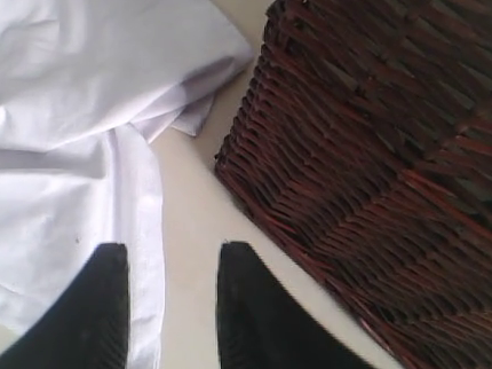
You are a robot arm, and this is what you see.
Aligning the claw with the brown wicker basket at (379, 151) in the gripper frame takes 11.2 centimetres right and 4.4 centimetres down.
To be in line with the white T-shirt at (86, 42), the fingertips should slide 7.3 centimetres left.
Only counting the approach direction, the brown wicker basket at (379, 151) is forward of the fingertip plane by 17.5 centimetres.
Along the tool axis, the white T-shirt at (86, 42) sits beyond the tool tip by 40.9 centimetres.
